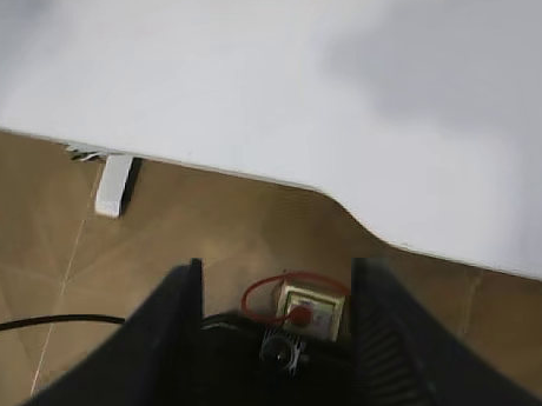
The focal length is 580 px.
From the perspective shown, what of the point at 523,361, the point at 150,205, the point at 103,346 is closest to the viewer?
the point at 103,346

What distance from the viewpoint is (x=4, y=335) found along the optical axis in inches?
52.34

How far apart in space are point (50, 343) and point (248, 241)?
504mm

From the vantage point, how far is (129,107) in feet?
1.310

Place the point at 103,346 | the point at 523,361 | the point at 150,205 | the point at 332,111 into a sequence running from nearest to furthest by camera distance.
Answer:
1. the point at 103,346
2. the point at 332,111
3. the point at 523,361
4. the point at 150,205

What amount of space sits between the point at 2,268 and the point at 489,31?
1.294 m

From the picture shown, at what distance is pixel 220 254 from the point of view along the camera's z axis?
119.5 cm

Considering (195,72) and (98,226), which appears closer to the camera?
(195,72)

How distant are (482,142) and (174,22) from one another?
0.222 metres

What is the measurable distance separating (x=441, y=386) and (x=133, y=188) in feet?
4.132

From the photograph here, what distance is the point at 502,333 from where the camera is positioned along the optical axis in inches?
40.77

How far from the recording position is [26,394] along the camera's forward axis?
1.282 metres

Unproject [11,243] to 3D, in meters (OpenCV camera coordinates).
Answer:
(-0.604, 0.092, 1.364)

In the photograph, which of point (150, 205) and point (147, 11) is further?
point (150, 205)

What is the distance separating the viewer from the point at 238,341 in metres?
1.087

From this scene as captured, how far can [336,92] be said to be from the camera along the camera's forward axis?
35.5 cm

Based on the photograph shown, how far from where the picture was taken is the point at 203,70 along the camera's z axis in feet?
1.271

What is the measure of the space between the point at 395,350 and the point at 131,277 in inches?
47.59

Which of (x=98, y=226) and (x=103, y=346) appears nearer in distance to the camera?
(x=103, y=346)

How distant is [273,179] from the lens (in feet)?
1.178

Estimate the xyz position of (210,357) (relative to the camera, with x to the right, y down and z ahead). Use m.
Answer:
(-0.110, 0.281, 1.071)

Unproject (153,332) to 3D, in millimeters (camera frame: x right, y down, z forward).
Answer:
(-18, 20, 90)

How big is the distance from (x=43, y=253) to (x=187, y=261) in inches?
14.32
